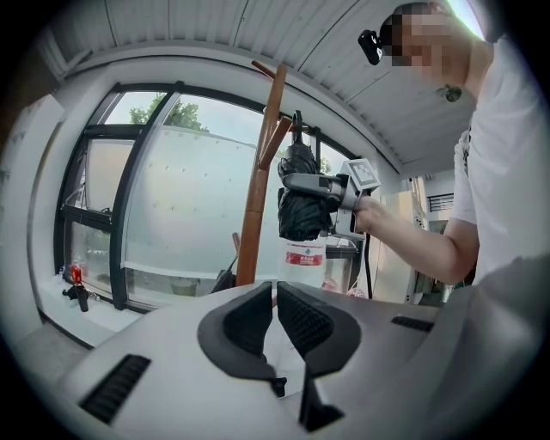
Q: What's the camera depth reading for the umbrella near (300, 203)?
1: 37.9 cm
2: 22.9 cm
A: 2
Q: Give me the depth of the spot at pixel (249, 124).
1: 116.3 cm
2: 55.1 cm
3: 516.8 cm
4: 245.1 cm
A: 1
Q: How far back from the lens is the pole near (256, 223)?
1: 10.9 cm
2: 20.0 cm
A: 2
Q: From the viewpoint of this shot, is the spot at pixel (186, 137) under 70 cm away?
1: No
2: Yes
A: 1
